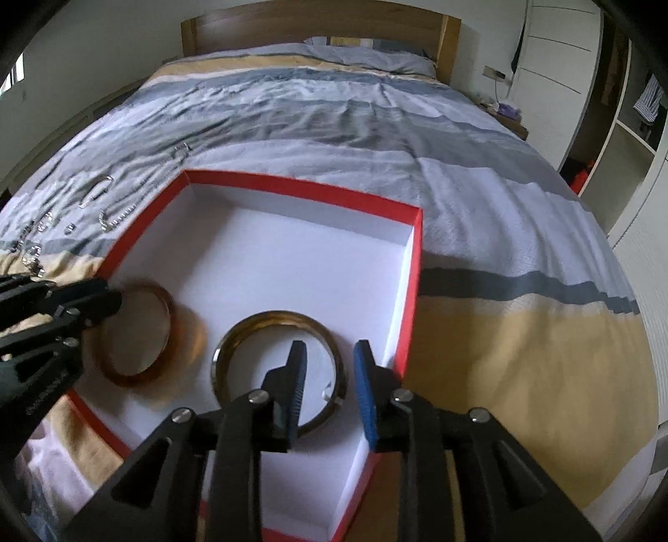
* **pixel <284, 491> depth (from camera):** 3.8 in
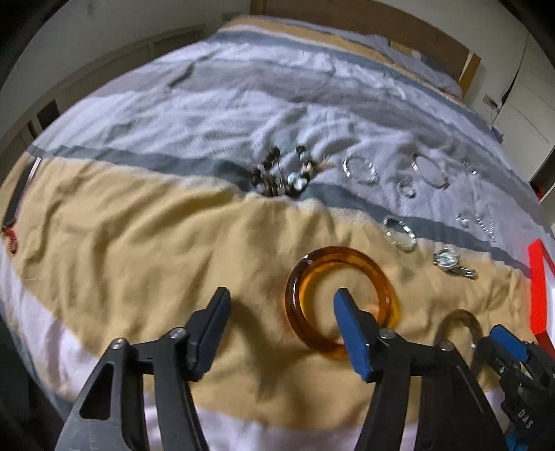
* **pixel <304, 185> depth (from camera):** 7.4 in
